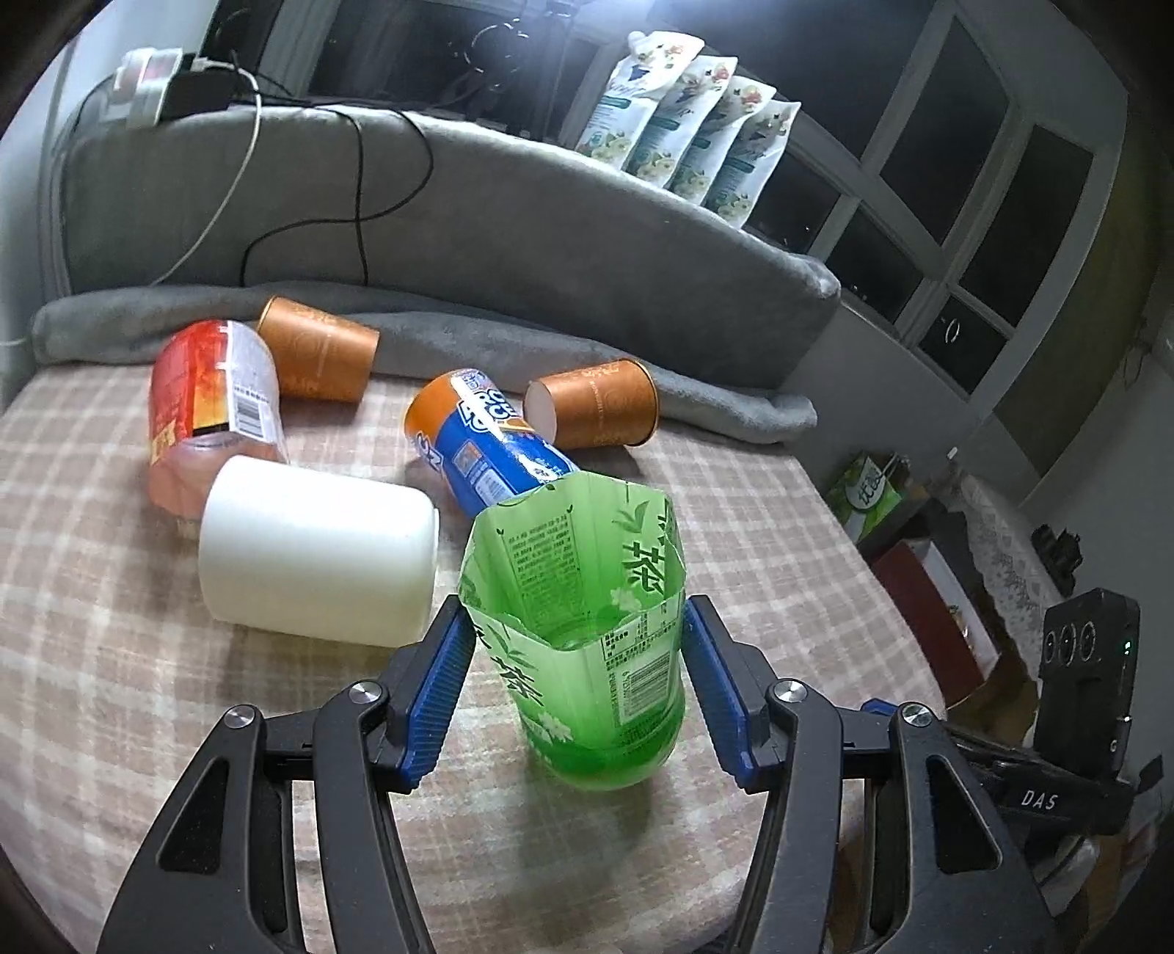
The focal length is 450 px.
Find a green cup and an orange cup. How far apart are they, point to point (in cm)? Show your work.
Green cup: pixel (572, 571), depth ≈ 13.7 cm
Orange cup: pixel (323, 356), depth ≈ 24.0 cm
Gap in the image plane ≈ 18.9 cm
Depth gap = 24.0 − 13.7 = 10.3 cm
Total distance = √(gap in the image plane² + depth gap²) = √(18.9² + 10.3²) = 21.5 cm
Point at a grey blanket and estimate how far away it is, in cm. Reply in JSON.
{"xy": [462, 339], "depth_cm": 32.1}
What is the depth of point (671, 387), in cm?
38.8
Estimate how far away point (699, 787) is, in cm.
18.4
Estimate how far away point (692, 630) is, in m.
0.104
